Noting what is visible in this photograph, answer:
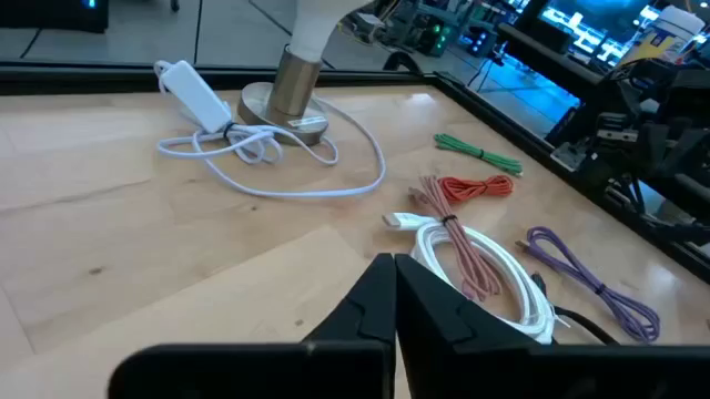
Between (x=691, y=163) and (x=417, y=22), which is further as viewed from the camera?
(x=417, y=22)

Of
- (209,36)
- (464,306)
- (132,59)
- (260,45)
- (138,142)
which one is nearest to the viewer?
(464,306)

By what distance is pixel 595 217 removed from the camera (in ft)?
1.93

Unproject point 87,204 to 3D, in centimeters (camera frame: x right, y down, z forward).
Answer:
(-17.3, 0.1, 22.7)

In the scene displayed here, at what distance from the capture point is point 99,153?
0.26m

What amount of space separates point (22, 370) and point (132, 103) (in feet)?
0.77

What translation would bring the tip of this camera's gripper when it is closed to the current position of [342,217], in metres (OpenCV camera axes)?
(-0.024, -0.006, 0.211)

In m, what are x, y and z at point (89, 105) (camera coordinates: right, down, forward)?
(-0.221, -0.080, 0.293)

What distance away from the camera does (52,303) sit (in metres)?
0.18

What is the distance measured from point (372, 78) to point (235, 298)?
484 mm

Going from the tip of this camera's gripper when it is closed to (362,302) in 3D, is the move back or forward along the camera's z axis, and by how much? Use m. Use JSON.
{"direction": "back", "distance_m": 0.036}

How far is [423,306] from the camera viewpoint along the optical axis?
0.238 feet

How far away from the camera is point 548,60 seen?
1022 millimetres

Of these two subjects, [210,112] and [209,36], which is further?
[209,36]

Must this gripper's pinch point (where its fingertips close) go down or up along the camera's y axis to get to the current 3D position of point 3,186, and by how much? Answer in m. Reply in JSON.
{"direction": "up", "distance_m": 0.029}

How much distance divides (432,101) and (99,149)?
0.56 meters

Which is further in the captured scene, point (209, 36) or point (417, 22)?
point (417, 22)

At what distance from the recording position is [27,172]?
0.742ft

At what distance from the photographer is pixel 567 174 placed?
2.185 ft

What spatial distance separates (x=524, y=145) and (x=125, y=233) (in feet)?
2.24

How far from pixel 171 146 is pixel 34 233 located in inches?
4.69

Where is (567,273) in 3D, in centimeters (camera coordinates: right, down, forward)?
(23.6, 7.9, 40.2)

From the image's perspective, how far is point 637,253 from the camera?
55.1 centimetres

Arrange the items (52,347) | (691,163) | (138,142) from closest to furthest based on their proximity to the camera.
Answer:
1. (52,347)
2. (138,142)
3. (691,163)

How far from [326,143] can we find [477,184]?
7.77 inches

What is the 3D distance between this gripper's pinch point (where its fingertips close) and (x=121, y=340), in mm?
155

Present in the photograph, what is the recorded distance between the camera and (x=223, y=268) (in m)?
0.23
